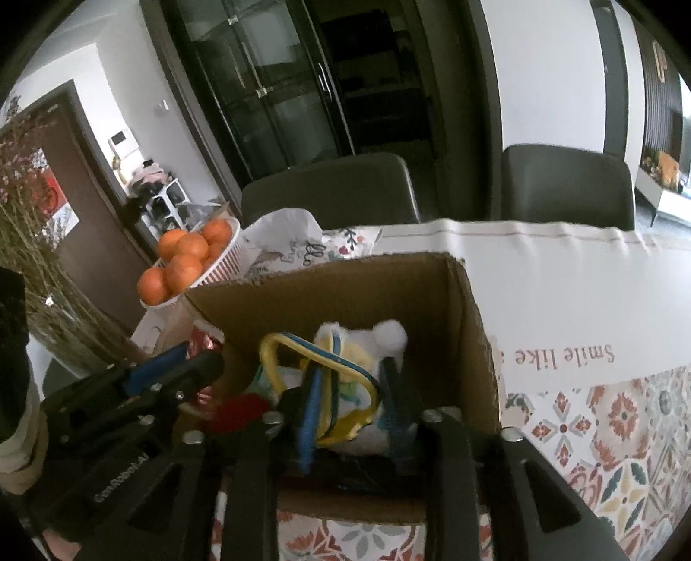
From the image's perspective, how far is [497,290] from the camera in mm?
307

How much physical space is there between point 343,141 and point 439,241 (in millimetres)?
1072

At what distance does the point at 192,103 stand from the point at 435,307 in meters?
1.667

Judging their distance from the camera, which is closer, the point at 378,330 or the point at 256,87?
the point at 378,330

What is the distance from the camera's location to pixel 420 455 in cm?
6.6

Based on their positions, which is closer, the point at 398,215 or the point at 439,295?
the point at 439,295

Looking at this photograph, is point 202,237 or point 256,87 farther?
point 256,87

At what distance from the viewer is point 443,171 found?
51.38 inches

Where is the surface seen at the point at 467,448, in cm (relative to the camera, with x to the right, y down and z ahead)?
(3.3, 4.3, 6.1)

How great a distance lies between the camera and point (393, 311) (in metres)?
0.202

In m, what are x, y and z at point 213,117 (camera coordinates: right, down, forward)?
(-0.791, -1.046, 1.138)

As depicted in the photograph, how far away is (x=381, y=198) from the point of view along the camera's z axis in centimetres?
44.6

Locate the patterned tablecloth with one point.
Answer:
(613, 423)

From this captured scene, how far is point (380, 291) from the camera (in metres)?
0.188

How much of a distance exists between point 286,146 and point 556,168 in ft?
4.313

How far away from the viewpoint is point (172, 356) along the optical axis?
139 mm

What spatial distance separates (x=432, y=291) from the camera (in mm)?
181

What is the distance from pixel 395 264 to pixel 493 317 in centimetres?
18.8
